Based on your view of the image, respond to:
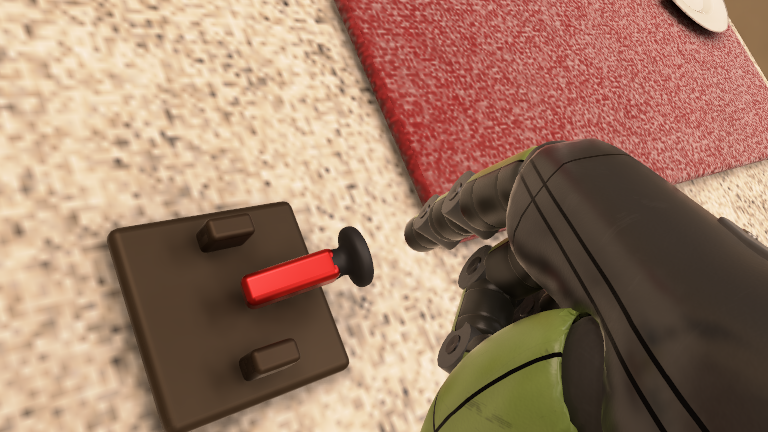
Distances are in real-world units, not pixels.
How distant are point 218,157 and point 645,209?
0.914 feet

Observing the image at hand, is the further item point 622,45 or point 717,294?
point 622,45

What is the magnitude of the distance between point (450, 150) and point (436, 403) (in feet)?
1.097

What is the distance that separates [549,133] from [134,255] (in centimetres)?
35.6

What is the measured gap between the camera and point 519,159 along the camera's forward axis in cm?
15.0

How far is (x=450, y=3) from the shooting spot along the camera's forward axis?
514mm

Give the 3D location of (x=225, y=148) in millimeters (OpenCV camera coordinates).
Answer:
(-91, -39, 349)

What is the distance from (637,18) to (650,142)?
199 millimetres

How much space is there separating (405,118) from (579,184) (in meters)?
0.313

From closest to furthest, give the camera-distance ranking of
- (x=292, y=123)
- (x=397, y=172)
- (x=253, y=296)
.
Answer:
(x=253, y=296), (x=292, y=123), (x=397, y=172)

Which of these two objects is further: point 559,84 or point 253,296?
point 559,84

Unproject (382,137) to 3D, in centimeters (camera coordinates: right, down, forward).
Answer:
(-0.1, -5.4, 42.3)

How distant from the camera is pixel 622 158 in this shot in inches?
4.88

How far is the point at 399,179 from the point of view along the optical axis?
415 millimetres

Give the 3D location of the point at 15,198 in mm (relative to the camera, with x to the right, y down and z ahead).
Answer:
(-167, -8, 277)

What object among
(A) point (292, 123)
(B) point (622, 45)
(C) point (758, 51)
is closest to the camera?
(A) point (292, 123)

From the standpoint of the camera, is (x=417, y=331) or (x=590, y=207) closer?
(x=590, y=207)

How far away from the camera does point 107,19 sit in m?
0.342

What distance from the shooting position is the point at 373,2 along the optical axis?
1.499 ft

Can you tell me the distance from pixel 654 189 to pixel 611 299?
29 millimetres

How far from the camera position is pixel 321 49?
1.397 feet

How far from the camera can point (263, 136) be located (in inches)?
14.46

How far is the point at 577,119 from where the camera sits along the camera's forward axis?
54.9cm
